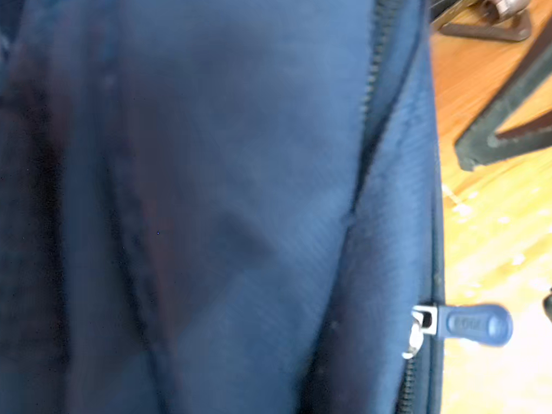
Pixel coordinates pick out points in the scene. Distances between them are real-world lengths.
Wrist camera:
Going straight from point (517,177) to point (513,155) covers 31.8 centimetres.
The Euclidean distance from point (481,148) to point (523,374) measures 30.8 centimetres.
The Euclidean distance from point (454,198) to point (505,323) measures 33.2 centimetres.
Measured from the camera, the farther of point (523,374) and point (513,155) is point (523,374).
